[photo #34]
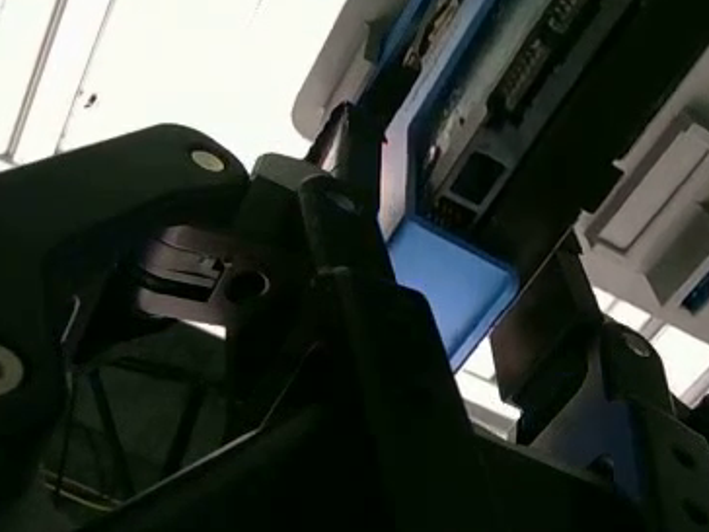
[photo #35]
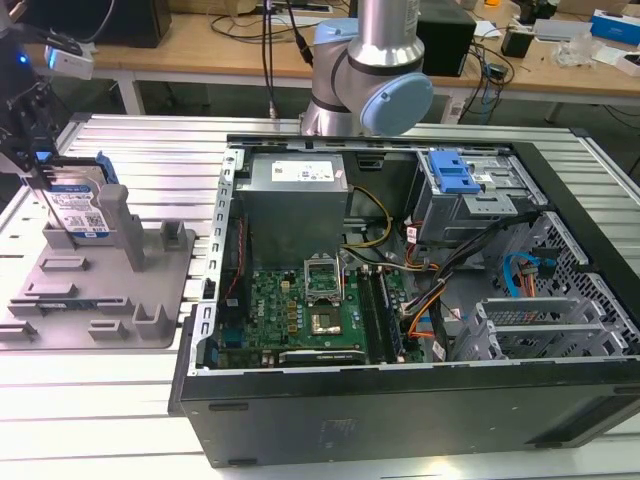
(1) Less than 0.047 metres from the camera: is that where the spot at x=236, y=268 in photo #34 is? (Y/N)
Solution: N
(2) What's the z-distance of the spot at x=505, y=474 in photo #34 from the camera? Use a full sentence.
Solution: The image puts the spot at x=505, y=474 in photo #34 at a depth of 0.085 metres.
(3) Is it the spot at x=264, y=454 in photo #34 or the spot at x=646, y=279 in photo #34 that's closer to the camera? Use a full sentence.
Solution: Of the spot at x=264, y=454 in photo #34 and the spot at x=646, y=279 in photo #34, the one in front from the camera's view is the spot at x=264, y=454 in photo #34.
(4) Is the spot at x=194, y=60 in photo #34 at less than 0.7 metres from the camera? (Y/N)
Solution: Y
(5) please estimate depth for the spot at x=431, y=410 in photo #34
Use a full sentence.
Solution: The camera depth at the spot at x=431, y=410 in photo #34 is 0.079 metres.
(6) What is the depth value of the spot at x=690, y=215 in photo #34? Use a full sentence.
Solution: The distance from the camera to the spot at x=690, y=215 in photo #34 is 0.277 metres.
